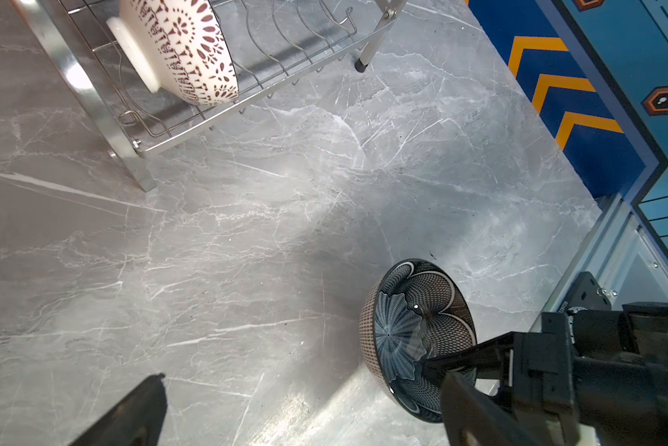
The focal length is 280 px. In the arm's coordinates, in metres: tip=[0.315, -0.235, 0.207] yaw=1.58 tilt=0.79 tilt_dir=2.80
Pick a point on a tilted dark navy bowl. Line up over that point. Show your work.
Tilted dark navy bowl: pixel (413, 330)
Going straight down, the gripper lands at: (240, 339)
Gap right in the picture ~ 0.154 m
Gap up in the picture ~ 0.008 m
Picture right, in the arm's axes = (cos(yaw), sin(yaw)) = (cos(1.58), sin(1.58)) = (-0.009, 1.000)
Picture up, in the arm's axes = (-sin(yaw), cos(yaw)) = (-1.000, -0.009)
Move = gap right * picture right + gap up * picture up = 0.154 * (-0.009, 1.000) + 0.008 * (-1.000, -0.009) = (-0.009, 0.154) m
Target = tip + move = (0.315, -0.235) + (-0.009, 0.154) = (0.306, -0.081) m
Length of the move = sqrt((-0.009)**2 + 0.154**2) = 0.154 m
Lined up before the move (within 0.02 m)? 0.154 >= 0.02, so no
